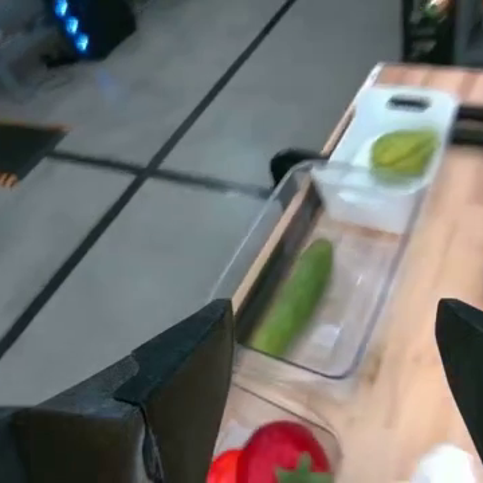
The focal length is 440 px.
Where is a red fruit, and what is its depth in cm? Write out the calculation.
Pixel: (283, 456)
Edge pixels: (243, 452), (324, 452)
Apparent span = 324 - 243 = 81 px
True span ≈ 5.7 cm
Depth = focal length × true span / apparent span = 440 × 5.7 / 81 = 31.0 cm
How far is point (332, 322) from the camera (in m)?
0.486
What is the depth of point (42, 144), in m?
2.527
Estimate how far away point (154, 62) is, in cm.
293.2
